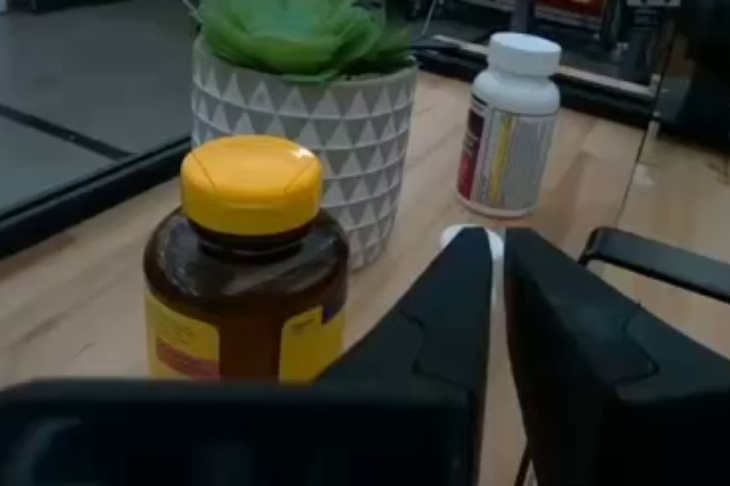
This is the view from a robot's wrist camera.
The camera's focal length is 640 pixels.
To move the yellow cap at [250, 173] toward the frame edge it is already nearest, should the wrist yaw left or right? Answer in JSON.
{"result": "right"}
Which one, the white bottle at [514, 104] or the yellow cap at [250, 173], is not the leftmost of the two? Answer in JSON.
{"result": "the white bottle"}
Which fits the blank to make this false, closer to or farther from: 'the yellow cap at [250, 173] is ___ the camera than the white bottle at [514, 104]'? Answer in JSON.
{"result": "farther from"}
